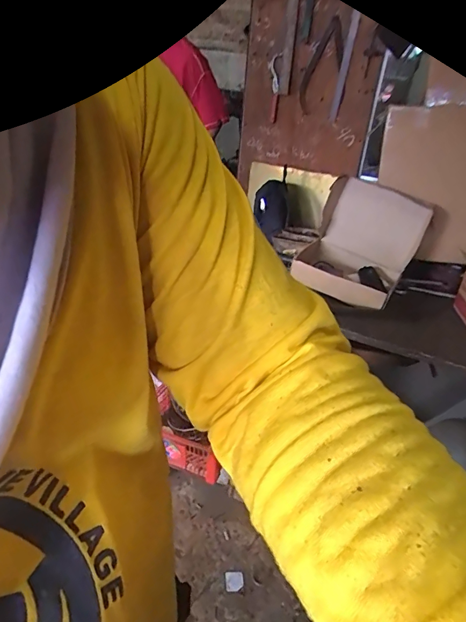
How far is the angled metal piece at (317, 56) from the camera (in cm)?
158.8
